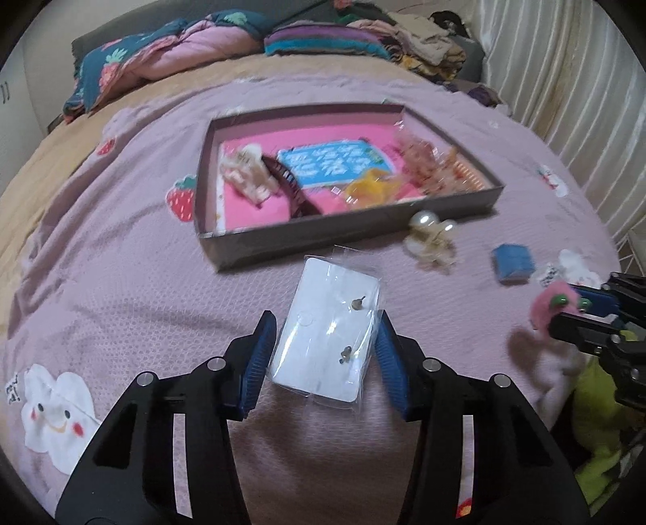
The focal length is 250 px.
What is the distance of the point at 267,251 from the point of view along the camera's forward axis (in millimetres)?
176

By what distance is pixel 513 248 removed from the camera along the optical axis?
0.601 ft

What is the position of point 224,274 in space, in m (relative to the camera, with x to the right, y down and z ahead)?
(-0.073, 0.013, 0.176)

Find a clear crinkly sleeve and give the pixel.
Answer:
[329,335]

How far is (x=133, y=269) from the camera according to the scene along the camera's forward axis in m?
0.170

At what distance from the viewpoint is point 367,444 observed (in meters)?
0.111

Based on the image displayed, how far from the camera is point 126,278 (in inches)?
6.46

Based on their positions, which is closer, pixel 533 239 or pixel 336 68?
pixel 533 239

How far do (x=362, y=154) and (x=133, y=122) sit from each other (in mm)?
445

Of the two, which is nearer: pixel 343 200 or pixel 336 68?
pixel 343 200

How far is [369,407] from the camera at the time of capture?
12.6cm

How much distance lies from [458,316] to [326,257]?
111 millimetres

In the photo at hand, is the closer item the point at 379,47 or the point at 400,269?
the point at 400,269

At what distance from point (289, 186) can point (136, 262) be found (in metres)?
0.153

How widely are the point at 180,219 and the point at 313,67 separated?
74.1cm

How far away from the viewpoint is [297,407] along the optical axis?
125 mm

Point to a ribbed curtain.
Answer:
(565,81)

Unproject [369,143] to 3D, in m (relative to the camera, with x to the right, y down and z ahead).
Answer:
(0.062, -0.151, 0.303)

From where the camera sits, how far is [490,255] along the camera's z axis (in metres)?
0.202
